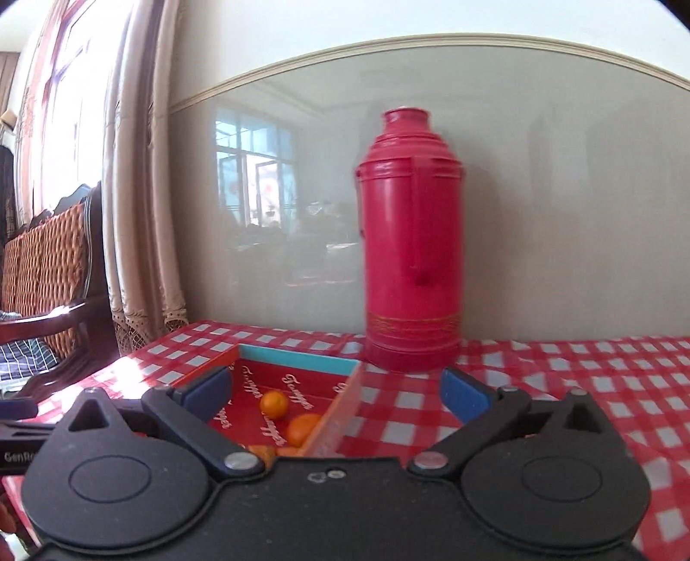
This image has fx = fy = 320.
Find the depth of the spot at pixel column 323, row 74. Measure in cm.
52.2
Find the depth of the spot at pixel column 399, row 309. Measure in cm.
42.1
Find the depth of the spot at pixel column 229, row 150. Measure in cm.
63.0
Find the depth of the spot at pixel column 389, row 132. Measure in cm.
39.8
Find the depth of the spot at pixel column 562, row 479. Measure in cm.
4.2
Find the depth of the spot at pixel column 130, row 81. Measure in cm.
52.1
